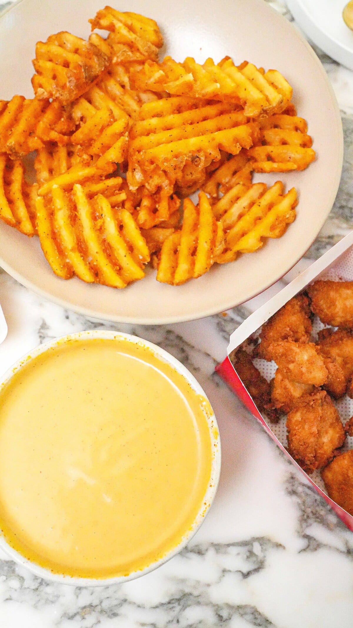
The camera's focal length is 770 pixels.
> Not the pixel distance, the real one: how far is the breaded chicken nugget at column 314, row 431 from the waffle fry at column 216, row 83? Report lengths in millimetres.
approx 150 millimetres
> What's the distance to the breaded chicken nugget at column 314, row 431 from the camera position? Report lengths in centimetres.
32.4 centimetres or so.
